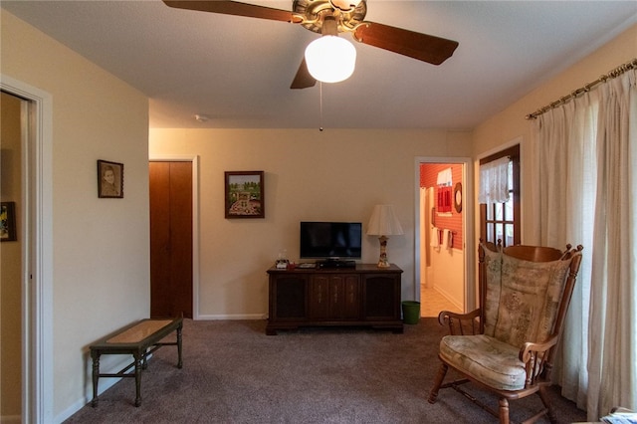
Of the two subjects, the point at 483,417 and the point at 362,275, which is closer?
the point at 483,417

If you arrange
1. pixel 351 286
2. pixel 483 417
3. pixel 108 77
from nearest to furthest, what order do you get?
pixel 483 417 < pixel 108 77 < pixel 351 286

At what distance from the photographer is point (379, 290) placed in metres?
3.49

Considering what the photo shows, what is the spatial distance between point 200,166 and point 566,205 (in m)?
3.80

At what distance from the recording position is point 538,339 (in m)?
1.97

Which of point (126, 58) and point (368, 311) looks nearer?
point (126, 58)

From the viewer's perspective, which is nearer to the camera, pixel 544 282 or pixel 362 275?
pixel 544 282

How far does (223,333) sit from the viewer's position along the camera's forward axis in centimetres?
348

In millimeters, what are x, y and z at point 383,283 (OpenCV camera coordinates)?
(744, 812, 3494)

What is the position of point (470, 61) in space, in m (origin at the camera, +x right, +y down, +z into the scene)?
(1.09, -1.08, 2.20)

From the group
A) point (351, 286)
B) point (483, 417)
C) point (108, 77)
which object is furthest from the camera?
point (351, 286)

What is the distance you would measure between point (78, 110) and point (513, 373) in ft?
10.8

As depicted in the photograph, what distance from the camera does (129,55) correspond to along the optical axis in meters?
2.15

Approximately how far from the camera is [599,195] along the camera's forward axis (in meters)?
1.89

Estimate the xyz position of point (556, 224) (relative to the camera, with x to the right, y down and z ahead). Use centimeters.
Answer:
(179, 9, 230)

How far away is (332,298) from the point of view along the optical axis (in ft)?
11.4

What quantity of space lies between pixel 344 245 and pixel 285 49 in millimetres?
2391

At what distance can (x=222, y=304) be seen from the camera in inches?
156

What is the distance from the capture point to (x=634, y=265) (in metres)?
1.68

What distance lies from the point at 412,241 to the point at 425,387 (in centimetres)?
197

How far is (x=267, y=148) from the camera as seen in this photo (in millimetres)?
3992

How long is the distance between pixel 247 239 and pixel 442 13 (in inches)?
124

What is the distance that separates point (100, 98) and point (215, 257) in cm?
220
